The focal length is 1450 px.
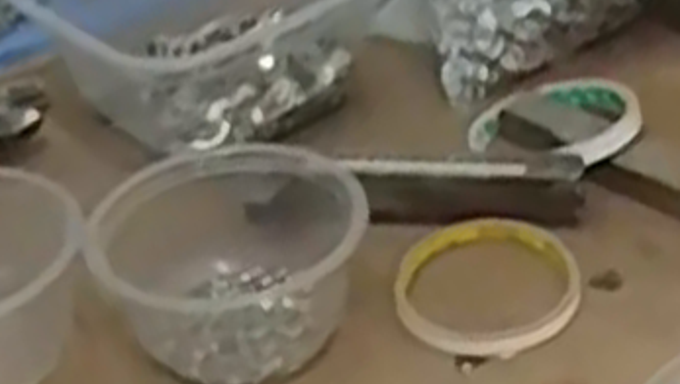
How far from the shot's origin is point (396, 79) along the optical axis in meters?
0.808

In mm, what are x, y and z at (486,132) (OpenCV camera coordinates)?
(76, -31, 752)

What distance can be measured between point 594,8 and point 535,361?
26.2 centimetres

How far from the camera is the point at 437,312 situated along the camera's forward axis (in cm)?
63.6

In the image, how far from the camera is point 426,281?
2.155 feet

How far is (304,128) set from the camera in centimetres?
78.6

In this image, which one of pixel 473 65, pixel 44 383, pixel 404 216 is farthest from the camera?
pixel 473 65

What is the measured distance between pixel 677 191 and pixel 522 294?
10.6 centimetres

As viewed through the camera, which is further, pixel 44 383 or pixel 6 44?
pixel 6 44

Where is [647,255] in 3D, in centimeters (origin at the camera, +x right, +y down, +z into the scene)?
(14.1, 2.9, 65.9)

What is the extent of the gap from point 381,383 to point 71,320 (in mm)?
137

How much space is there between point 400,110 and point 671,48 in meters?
0.156

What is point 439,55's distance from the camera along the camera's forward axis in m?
0.807

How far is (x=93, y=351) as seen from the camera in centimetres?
62.6

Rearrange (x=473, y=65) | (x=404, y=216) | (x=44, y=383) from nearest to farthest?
(x=44, y=383) < (x=404, y=216) < (x=473, y=65)

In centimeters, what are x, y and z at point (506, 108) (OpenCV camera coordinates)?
(8.7, -4.3, 75.4)

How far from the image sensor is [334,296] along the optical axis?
2.086 feet

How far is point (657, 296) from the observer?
2.091 feet

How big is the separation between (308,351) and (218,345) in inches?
1.51

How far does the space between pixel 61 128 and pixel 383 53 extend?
17.9 cm

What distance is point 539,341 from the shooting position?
0.612 m
